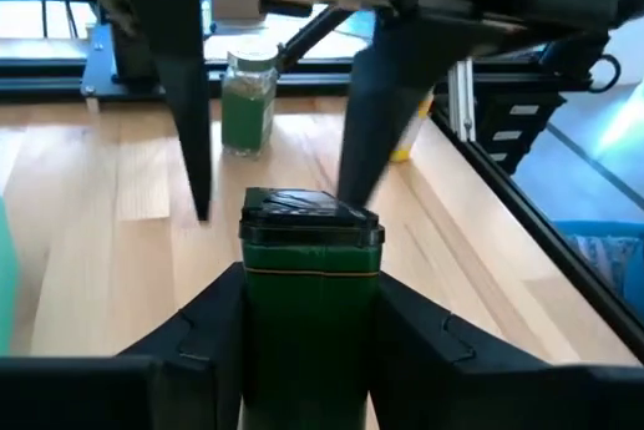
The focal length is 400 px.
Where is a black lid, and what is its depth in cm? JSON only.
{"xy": [290, 216], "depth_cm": 8.4}
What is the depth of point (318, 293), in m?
0.084
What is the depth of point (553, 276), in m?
0.341
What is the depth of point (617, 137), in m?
2.262
